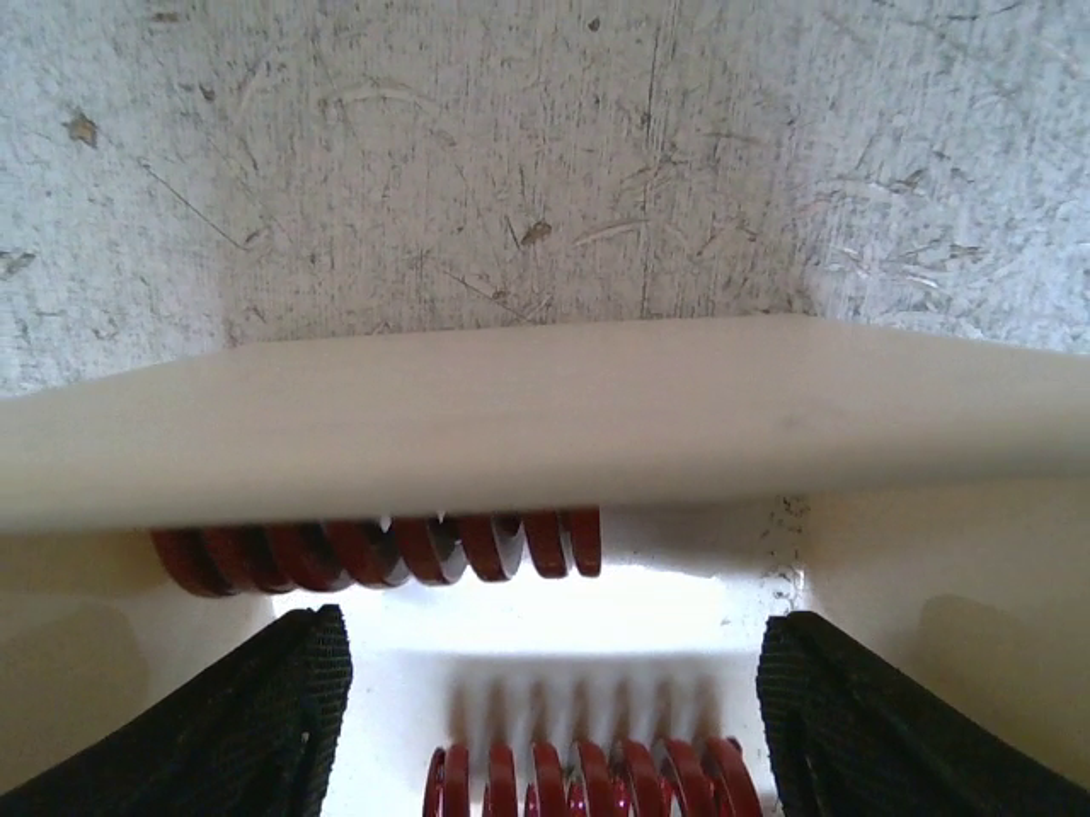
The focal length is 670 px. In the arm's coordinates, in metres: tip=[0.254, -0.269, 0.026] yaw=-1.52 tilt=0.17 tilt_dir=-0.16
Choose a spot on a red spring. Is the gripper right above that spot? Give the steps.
Red spring: pixel (586, 780)
Going straight down, the gripper lands at: (557, 582)
Offset right in the image ≈ 0.004 m
Offset up in the image ≈ -0.025 m
Image right, in the arm's axes = (cos(yaw), sin(yaw)) = (cos(-1.52), sin(-1.52)) = (0.051, -0.999)
Image up, in the arm's axes = (-sin(yaw), cos(yaw)) = (0.999, 0.051)
Move = offset right × image right + offset up × image up = 0.004 × (0.051, -0.999) + (-0.025) × (0.999, 0.051) = (-0.025, -0.005) m
Goal = tip + move = (0.254, -0.269) + (-0.025, -0.005) = (0.229, -0.274) m
Length of the move = √((-0.025)² + (-0.005)²) = 0.025 m
Lined up (within 0.02 m)? 0.025 ≥ 0.02, so no
